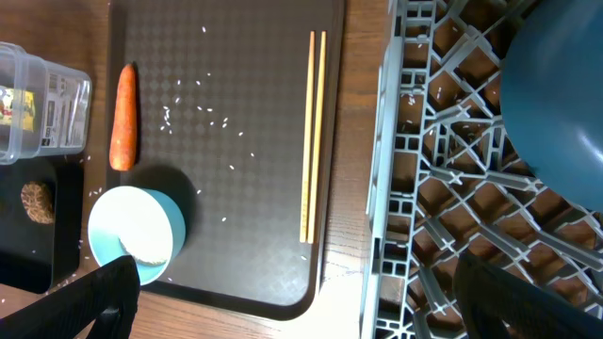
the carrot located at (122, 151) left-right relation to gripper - left
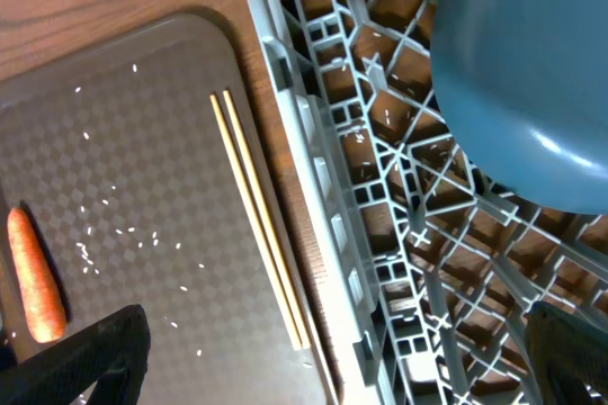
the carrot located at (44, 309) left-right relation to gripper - left
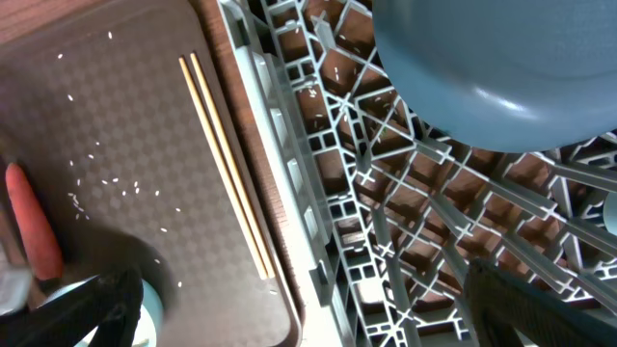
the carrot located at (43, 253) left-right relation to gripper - left
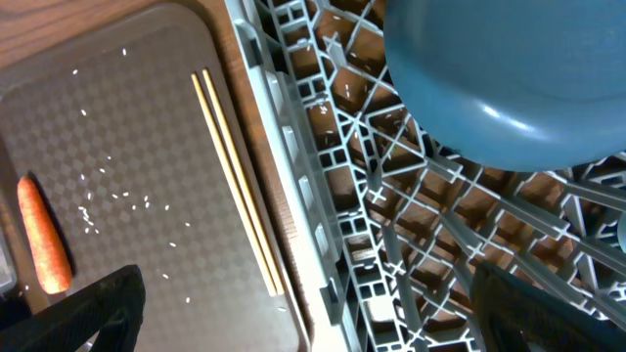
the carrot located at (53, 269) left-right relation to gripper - left
